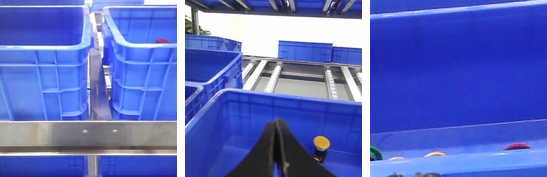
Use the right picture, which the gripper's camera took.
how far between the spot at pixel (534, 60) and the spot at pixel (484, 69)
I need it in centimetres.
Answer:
6.2 centimetres
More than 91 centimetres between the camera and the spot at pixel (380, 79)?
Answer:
no
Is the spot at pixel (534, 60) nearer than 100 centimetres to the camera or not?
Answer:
yes
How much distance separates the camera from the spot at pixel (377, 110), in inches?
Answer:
20.4 inches
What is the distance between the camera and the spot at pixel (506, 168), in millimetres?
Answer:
207 millimetres
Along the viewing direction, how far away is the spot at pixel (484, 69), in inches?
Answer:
20.4 inches
